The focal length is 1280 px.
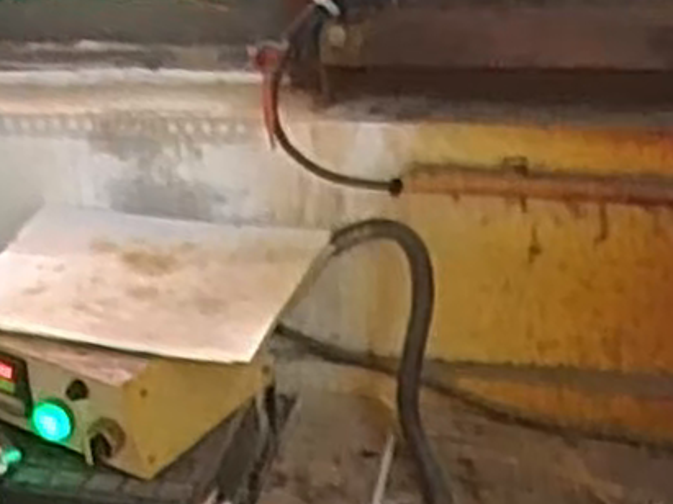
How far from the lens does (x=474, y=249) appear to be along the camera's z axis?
103.4 cm

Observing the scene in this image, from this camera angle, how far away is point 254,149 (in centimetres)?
104.1

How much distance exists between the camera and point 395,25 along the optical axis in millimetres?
960

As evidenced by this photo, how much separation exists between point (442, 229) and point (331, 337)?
14.4cm

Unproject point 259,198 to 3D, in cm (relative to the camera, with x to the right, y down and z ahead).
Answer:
(-6.3, -4.3, 105.1)

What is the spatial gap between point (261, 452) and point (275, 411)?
0.131 feet

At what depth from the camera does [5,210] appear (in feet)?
3.654

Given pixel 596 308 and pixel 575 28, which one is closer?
pixel 575 28

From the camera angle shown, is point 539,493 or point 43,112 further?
point 43,112

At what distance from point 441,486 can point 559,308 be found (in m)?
0.179

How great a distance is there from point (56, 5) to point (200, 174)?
0.674 feet

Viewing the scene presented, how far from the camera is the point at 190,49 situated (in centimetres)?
109.5

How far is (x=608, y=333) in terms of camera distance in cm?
104.8

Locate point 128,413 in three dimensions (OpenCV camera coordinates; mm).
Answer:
(-142, 110, 866)

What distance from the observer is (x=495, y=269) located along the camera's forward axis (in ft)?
3.413

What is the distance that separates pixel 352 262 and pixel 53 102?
0.947 feet

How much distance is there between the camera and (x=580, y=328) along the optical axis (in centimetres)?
104.9

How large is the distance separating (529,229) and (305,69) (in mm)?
216

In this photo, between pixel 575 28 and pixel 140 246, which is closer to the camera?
pixel 575 28

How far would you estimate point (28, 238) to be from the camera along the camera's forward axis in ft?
3.421

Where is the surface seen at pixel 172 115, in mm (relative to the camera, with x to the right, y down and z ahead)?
(-134, -112, 1049)
